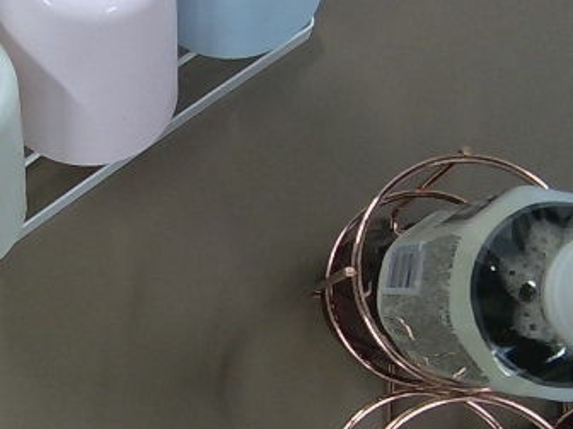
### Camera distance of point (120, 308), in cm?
38.6 cm

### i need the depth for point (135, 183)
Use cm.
40.0 cm

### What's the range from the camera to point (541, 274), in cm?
22.1 cm

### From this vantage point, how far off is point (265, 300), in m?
0.396 m

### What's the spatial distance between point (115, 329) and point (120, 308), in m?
0.010 m

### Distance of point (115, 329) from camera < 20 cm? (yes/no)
No

